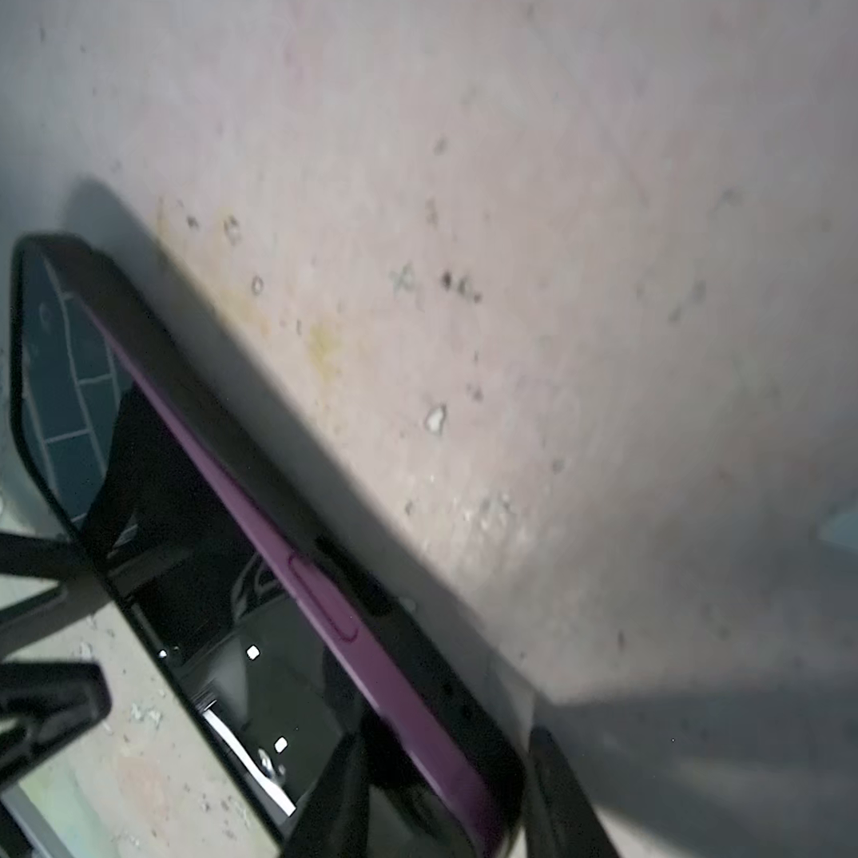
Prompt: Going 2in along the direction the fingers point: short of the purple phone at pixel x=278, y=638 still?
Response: no

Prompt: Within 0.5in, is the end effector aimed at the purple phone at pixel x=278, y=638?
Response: no

